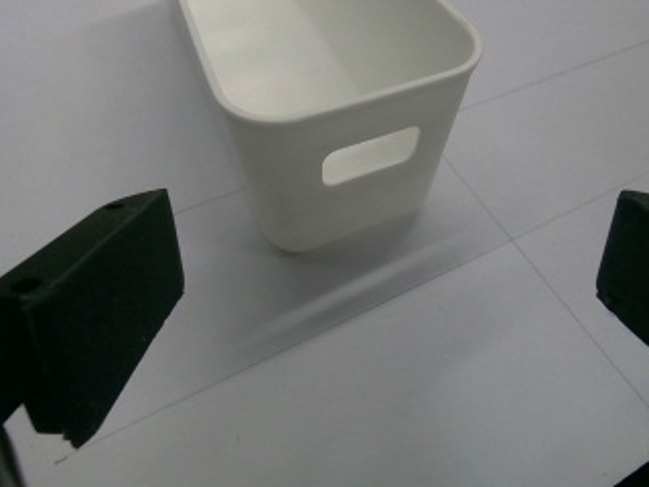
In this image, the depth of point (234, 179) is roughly 24.7 cm.
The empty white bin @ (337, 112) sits 14.0 cm from the camera.
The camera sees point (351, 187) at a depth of 18.2 cm.
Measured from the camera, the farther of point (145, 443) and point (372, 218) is point (372, 218).
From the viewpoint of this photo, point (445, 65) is 17.9 cm away.
